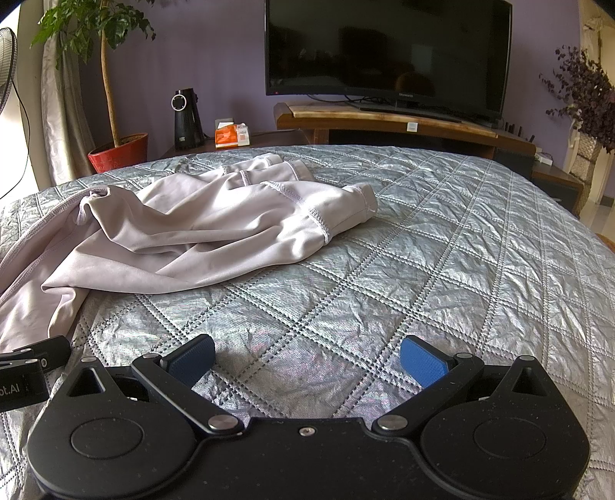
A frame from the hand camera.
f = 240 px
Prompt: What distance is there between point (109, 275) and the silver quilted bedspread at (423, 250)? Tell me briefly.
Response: Straight line: 27.4 cm.

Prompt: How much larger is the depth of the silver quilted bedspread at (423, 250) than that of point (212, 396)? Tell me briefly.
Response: Approximately 10.0 cm.

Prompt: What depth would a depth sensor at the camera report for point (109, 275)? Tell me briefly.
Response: The depth is 14.2 cm.

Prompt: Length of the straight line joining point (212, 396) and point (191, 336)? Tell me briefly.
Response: Close to 4.4 cm.

